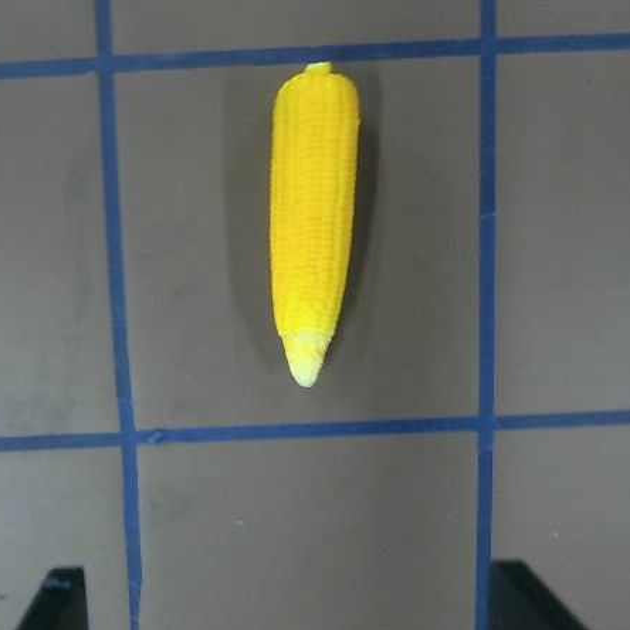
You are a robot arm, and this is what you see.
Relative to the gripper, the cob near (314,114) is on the right.
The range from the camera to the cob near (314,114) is 14.4 in.
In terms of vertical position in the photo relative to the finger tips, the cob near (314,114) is further up.
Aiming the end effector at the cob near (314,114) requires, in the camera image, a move up.
